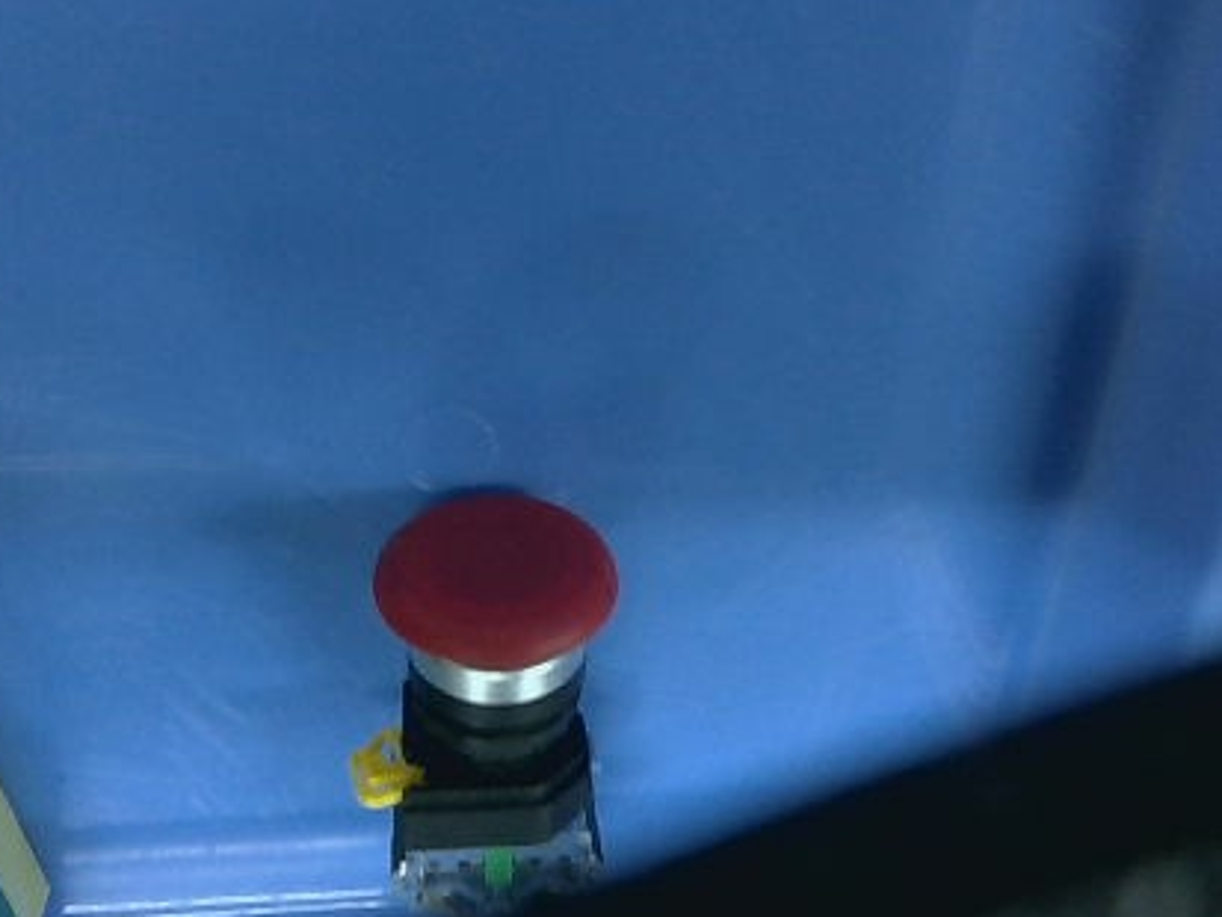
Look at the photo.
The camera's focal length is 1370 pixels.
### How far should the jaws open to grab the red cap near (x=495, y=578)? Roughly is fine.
~0.04 meters

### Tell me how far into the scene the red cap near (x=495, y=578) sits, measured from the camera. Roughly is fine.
~0.21 meters

